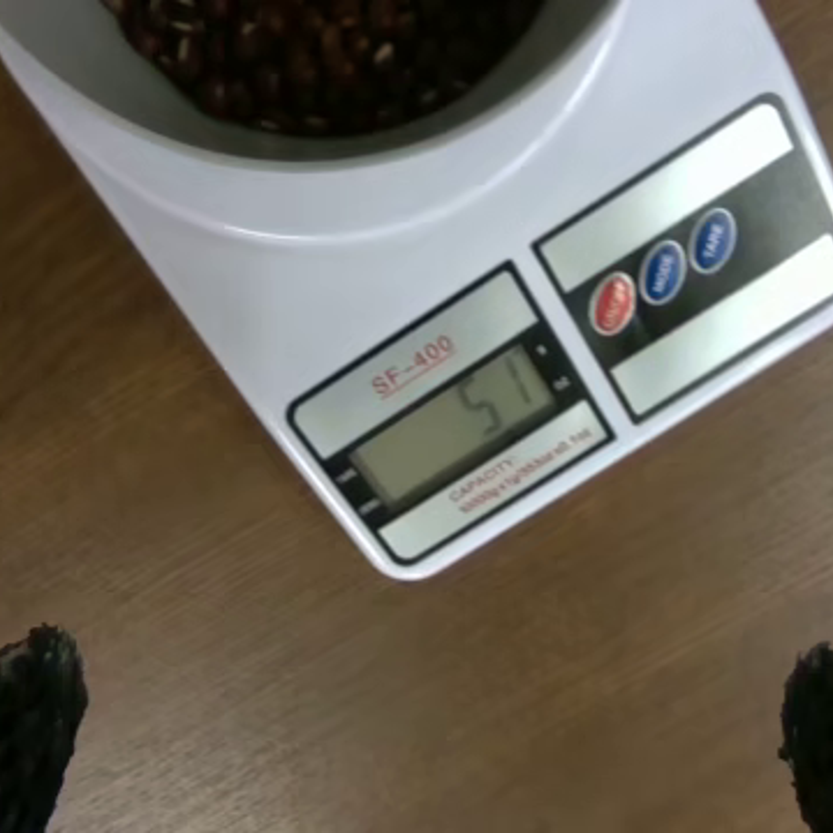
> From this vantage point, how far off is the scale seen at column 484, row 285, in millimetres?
roughly 185 mm
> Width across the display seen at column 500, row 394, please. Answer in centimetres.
roughly 1.8 cm
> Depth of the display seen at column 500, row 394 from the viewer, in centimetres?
roughly 19.4 cm
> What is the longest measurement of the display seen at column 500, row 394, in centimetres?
roughly 5.2 cm
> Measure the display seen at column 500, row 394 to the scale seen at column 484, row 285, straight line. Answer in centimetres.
roughly 2.8 cm
